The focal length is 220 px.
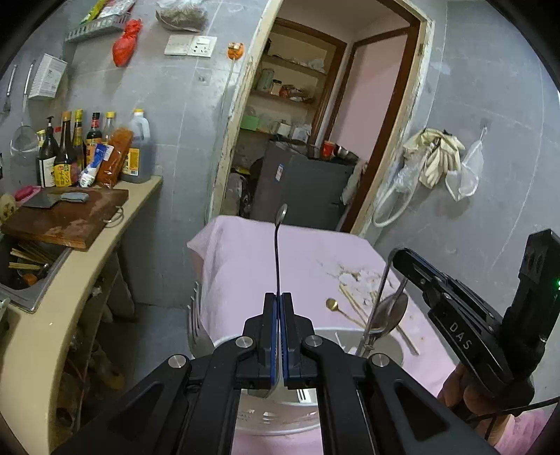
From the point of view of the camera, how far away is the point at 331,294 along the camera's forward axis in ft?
1.417

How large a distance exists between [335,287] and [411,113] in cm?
90.6

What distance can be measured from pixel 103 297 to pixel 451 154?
143.1 centimetres

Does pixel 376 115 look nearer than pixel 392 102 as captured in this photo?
No

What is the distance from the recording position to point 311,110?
1.809 m

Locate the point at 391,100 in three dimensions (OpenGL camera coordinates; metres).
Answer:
(0.573, 0.719, -0.786)

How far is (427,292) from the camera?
129 mm

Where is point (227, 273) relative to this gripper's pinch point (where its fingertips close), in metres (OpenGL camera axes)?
(-0.092, -0.020, -0.265)

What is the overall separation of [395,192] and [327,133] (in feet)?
3.763

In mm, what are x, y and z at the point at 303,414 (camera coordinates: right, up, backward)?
(22, -141, -136)

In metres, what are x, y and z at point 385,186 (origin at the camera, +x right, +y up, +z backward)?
(0.512, 0.271, -0.899)

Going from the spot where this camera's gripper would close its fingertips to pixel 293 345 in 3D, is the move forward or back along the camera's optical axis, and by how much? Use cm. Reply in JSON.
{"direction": "back", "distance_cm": 5.2}

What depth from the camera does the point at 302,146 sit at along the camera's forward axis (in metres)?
1.499

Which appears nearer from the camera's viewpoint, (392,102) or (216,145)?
(216,145)

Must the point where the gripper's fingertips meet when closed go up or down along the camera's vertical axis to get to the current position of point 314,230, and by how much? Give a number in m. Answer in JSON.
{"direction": "up", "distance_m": 0.075}

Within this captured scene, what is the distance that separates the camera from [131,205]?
0.484 meters

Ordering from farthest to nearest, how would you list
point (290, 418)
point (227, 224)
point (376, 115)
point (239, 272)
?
point (376, 115) > point (227, 224) > point (239, 272) > point (290, 418)

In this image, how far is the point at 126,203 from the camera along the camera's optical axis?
48.2 cm

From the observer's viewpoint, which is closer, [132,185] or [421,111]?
[132,185]

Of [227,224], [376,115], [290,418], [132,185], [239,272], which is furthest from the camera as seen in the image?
[376,115]

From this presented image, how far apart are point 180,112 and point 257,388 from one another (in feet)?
2.596

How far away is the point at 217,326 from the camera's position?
30.7 centimetres

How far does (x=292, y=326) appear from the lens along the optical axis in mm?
91

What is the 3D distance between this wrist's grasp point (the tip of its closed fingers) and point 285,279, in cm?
30.4

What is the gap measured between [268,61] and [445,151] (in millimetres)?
1754

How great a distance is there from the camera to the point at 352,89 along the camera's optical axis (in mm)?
1378

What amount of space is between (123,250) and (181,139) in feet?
1.864
